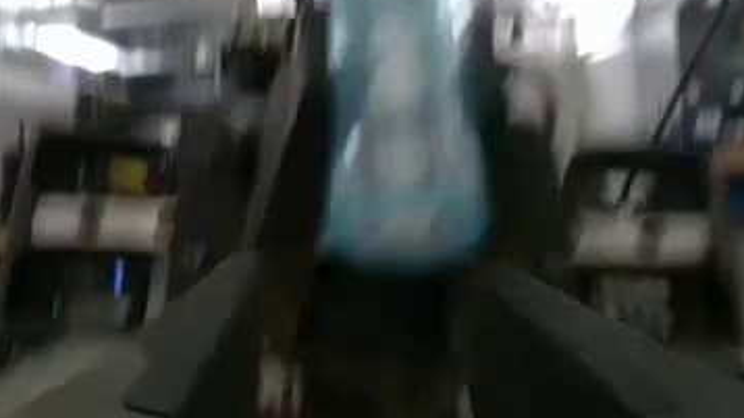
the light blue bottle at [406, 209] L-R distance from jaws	0.6 cm to the right
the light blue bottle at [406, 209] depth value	10.5 cm
